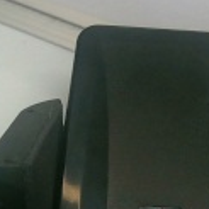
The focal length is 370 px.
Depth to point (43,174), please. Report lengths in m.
0.074 m
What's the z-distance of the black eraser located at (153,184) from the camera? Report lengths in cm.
7.6 cm
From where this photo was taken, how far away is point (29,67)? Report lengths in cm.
13.7 cm
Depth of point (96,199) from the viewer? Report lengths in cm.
7.6 cm
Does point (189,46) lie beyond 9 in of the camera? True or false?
False
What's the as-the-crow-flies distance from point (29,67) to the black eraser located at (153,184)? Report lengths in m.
0.077 m
